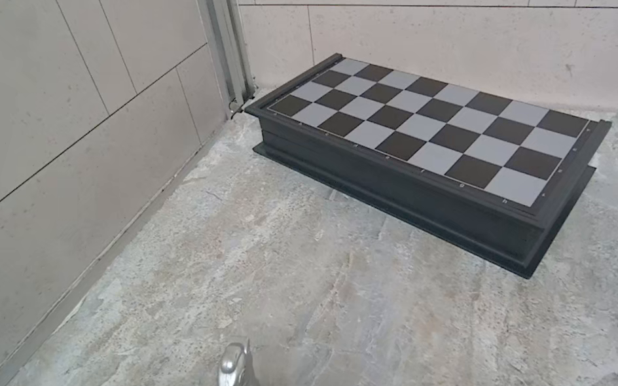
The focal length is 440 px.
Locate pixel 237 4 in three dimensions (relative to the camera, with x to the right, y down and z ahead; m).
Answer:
(-0.077, -0.190, 0.496)

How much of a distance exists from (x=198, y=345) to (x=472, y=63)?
0.355m

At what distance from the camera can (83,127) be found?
37.1cm

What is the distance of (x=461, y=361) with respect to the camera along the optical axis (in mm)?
223

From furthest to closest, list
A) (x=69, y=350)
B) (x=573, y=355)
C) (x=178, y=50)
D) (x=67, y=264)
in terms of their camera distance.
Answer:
(x=178, y=50)
(x=67, y=264)
(x=69, y=350)
(x=573, y=355)

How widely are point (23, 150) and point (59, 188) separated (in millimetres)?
40

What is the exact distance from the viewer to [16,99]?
1.055 ft

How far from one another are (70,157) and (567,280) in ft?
1.214

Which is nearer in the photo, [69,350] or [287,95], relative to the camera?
[69,350]

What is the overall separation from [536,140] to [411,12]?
199 millimetres

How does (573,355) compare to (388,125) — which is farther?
(388,125)

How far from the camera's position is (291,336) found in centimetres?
25.0

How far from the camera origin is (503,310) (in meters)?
0.243

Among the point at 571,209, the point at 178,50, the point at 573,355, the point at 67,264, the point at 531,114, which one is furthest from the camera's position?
the point at 178,50

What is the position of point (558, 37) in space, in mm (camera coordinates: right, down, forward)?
(228, -131, 395)

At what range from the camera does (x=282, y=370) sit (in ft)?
0.769

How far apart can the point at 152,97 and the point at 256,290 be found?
0.243m

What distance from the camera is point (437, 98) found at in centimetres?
35.4

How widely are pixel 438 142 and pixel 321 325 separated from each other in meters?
0.146

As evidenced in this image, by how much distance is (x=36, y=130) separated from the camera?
1.103 ft

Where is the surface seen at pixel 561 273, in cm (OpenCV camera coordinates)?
(15.4, 4.6, 25.6)

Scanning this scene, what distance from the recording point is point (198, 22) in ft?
1.588
